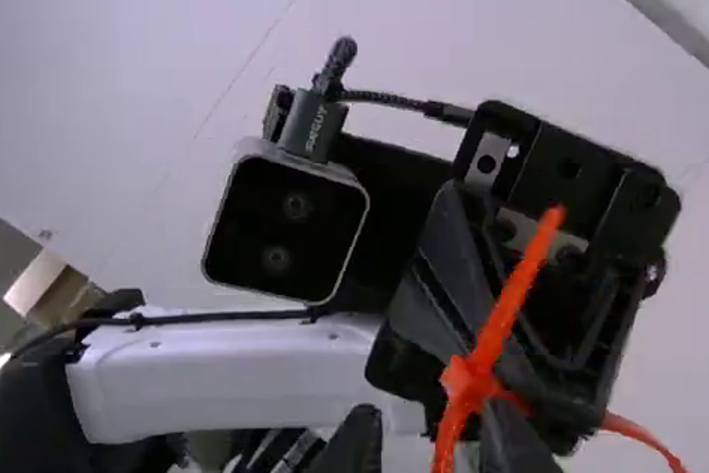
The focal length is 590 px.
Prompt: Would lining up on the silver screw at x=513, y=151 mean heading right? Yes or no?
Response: Yes

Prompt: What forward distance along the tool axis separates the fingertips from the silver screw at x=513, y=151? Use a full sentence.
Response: In the gripper's forward direction, the gap from the tips to the silver screw at x=513, y=151 measures 11.1 centimeters.

